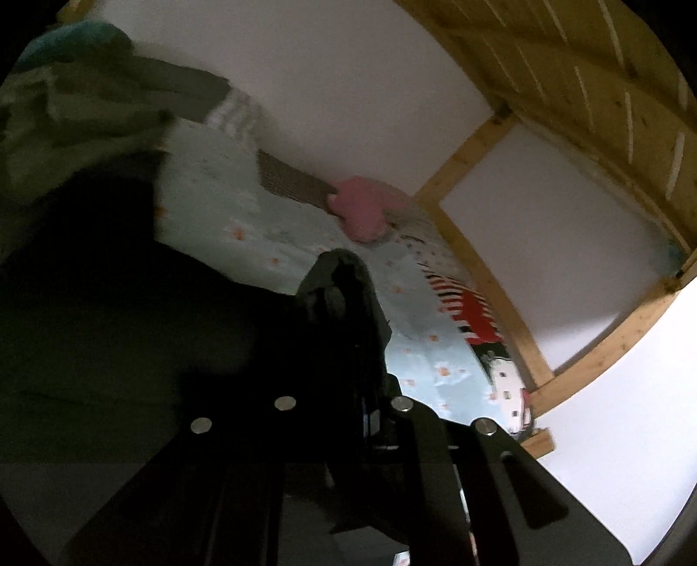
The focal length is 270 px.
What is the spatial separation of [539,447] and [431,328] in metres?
0.71

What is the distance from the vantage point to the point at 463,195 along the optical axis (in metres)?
1.21

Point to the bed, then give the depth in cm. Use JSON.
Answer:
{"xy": [270, 227], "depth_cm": 63.9}

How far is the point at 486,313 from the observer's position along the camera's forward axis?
887 millimetres

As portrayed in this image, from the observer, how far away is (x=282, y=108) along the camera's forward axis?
0.86m

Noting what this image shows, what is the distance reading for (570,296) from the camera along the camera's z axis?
759 millimetres

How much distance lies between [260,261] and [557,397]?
43.39 inches

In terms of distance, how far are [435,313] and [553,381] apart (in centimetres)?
57.6

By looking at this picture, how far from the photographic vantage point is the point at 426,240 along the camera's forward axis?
1024 millimetres

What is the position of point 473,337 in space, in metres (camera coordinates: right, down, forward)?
(0.406, 0.150, 0.762)

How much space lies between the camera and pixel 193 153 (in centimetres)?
42.1

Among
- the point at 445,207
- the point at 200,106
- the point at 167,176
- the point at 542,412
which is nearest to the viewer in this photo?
the point at 167,176

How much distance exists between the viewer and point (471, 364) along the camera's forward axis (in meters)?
0.69

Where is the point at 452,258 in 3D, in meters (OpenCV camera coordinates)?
(0.458, -0.132, 1.066)

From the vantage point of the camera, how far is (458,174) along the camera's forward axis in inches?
47.99

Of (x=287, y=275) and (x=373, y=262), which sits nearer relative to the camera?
(x=287, y=275)

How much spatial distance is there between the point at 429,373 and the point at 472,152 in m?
1.16

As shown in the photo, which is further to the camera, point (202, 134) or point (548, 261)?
point (548, 261)
